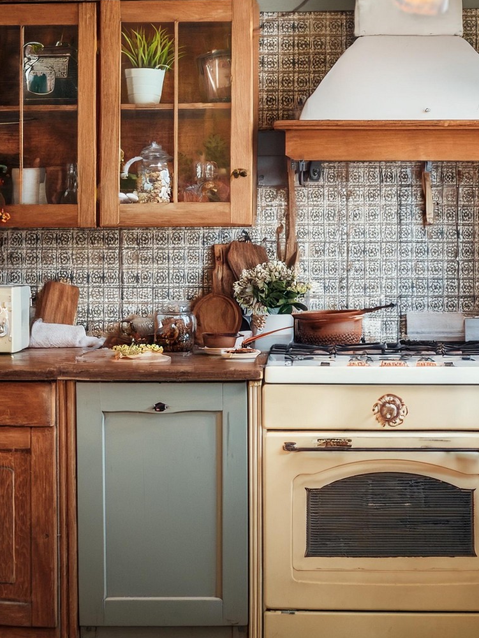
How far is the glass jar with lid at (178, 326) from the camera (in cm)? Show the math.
Edges: (175, 301), (175, 352)
Actual size: about 18.2 cm
Size in pixels = 352 - 301 = 51 px
Focal length: about 750 px
Depth = focal length * actual size / size in pixels = 750 * 18.2 / 51 = 267.6 cm
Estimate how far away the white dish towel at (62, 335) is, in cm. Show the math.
Edges: (29, 337), (105, 338)
Actual size: about 28.5 cm
Size in pixels = sqrt((105 - 29)^2 + (338 - 337)^2) = 76 px
Depth = focal length * actual size / size in pixels = 750 * 28.5 / 76 = 281.2 cm
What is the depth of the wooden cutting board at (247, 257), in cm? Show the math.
Edges: (229, 268), (264, 247)
Actual size: about 15.8 cm
Size in pixels = sqrt((264 - 229)^2 + (268 - 247)^2) = 41 px
Depth = focal length * actual size / size in pixels = 750 * 15.8 / 41 = 289.0 cm
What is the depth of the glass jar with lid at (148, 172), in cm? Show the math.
Edges: (152, 142), (152, 203)
Actual size: about 21.8 cm
Size in pixels = 203 - 142 = 61 px
Depth = focal length * actual size / size in pixels = 750 * 21.8 / 61 = 268.0 cm
